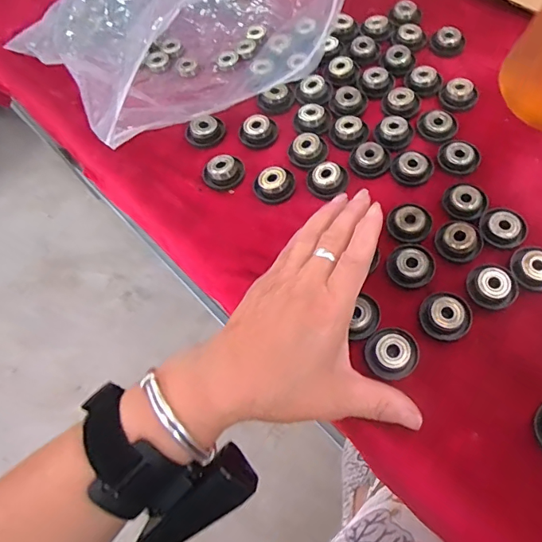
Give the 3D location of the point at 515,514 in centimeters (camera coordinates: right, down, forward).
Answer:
(13.5, 13.4, 23.3)

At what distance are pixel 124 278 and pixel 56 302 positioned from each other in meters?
0.182

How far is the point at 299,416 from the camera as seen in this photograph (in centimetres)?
25.3

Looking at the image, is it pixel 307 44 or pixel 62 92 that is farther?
pixel 62 92

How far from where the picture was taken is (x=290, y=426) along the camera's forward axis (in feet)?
3.227

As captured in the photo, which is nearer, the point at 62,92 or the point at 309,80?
the point at 309,80

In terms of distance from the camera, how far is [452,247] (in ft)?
0.989

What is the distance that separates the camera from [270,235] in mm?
336

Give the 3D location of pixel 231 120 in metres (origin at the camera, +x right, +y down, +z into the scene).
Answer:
(-0.031, -0.128, 0.395)

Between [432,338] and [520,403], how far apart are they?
64mm

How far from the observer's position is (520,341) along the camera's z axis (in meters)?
0.267

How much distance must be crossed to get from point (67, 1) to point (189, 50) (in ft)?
0.362

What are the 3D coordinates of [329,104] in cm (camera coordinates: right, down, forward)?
(5.3, -14.6, 39.2)

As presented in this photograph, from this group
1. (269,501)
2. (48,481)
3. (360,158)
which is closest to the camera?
(48,481)

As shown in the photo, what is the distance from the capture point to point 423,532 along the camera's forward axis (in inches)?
13.79

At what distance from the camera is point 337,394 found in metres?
0.255

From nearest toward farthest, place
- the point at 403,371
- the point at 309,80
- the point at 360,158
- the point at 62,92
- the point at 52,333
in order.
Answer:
the point at 403,371, the point at 360,158, the point at 309,80, the point at 62,92, the point at 52,333

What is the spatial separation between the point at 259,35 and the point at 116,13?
0.127 meters

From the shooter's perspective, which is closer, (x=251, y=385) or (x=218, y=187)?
(x=251, y=385)

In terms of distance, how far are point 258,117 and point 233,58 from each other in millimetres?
101

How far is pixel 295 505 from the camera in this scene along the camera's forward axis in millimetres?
946

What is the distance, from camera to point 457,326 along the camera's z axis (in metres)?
0.277

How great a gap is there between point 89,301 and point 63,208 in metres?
0.324
